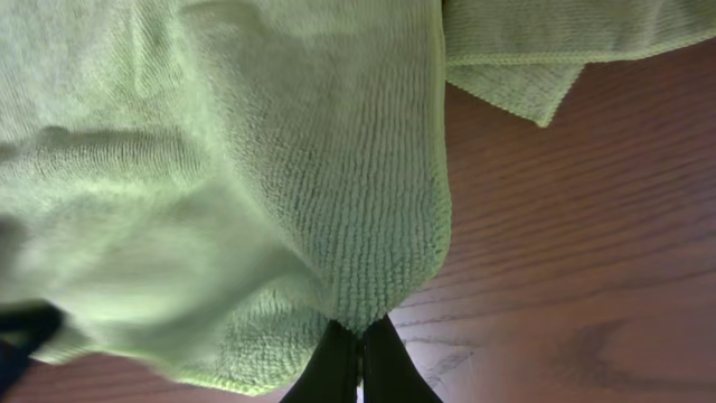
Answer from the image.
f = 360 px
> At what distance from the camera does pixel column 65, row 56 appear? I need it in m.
The depth is 0.187 m.
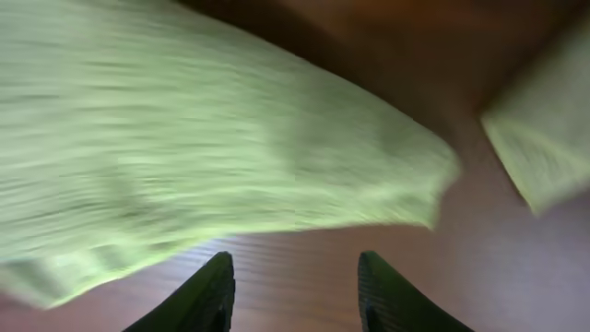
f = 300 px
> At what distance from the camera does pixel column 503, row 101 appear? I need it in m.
The depth is 0.140 m.
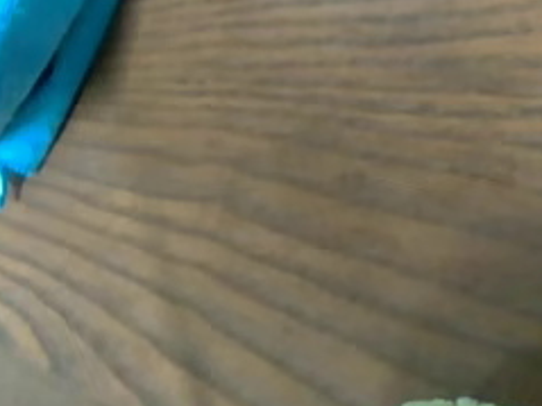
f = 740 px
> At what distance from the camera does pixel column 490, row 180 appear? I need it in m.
The depth is 0.147 m.
